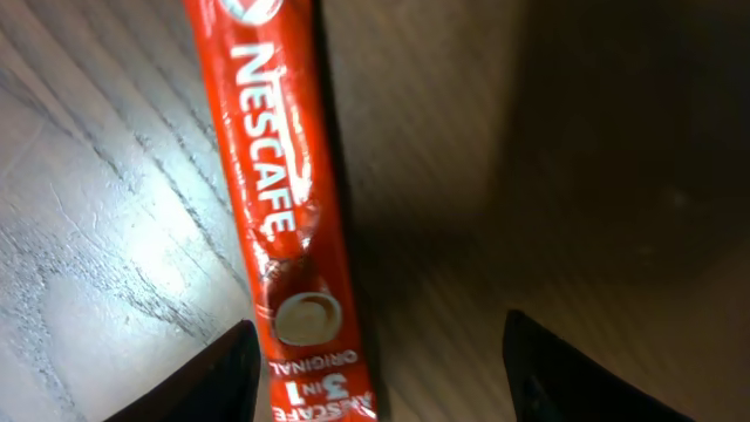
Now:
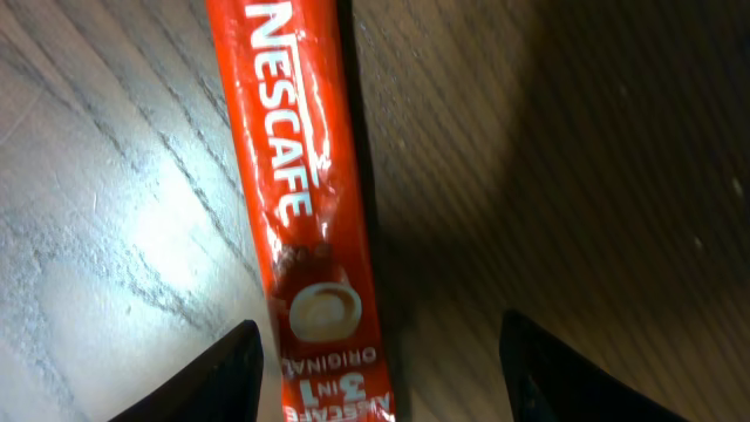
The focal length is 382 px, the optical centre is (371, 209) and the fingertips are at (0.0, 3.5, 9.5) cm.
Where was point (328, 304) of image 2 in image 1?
[311, 311]
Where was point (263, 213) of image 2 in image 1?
[250, 230]
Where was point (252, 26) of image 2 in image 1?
[238, 65]
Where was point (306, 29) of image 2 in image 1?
[286, 66]
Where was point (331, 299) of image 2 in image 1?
[313, 306]
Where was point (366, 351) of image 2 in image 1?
[346, 353]
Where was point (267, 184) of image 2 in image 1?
[253, 204]
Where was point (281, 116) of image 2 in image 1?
[265, 144]
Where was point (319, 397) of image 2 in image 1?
[304, 397]
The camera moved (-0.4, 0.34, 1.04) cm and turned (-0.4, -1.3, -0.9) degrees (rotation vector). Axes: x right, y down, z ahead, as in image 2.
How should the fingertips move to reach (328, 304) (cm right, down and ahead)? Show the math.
Same point in image 1: (311, 311)
Lens distortion: small
Corrected for the turn = (311, 311) rotated by (0.4, 1.3, 0.9) degrees = (318, 307)
Shift in x = 318 - 328 = -10 px
Pixels from centre = 318 - 371 = -53 px
Depth = (focal length * move right - pixels from centre * move ahead) / shift = (382 * (-0.4) - (-53) * 1.04) / (-10) = (-152.8 - (-55.12)) / (-10) = -97.68 / (-10) = 9.8 cm
Right of the camera = (x - centre x) * depth / focal length = (328 - 371) * 9.8 / 382 = -1.1 cm
Down from the camera = (y - centre y) * depth / focal length = (304 - 209) * 9.8 / 382 = 2.4 cm
From the fingertips = (right, down, depth) - fingertips = (-1.1, 2.4, 9.8) - (0.0, 3.5, 9.5) = (-1.1, -1.1, 0.3) cm
Between the fingers? maybe
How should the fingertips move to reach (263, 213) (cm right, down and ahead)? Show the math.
Same point in image 1: (250, 230)
Lens distortion: small
Corrected for the turn = (250, 230) rotated by (0.4, 1.3, 0.9) degrees = (259, 225)
Shift in y = 225 - 213 = 12 px
Pixels from centre = 225 - 209 = 16 px
Depth = (focal length * move down - pixels from centre * move ahead) / shift = (382 * 0.34 - 16 * 1.04) / 12 = (129.88 - 16.64) / 12 = 113.24 / 12 = 9.4 cm
Right of the camera = (x - centre x) * depth / focal length = (263 - 371) * 9.4 / 382 = -2.7 cm
Down from the camera = (y - centre y) * depth / focal length = (213 - 209) * 9.4 / 382 = 0.1 cm
From the fingertips = (right, down, depth) - fingertips = (-2.7, 0.1, 9.4) - (0.0, 3.5, 9.5) = (-2.7, -3.4, -0.1) cm
Between the fingers? no
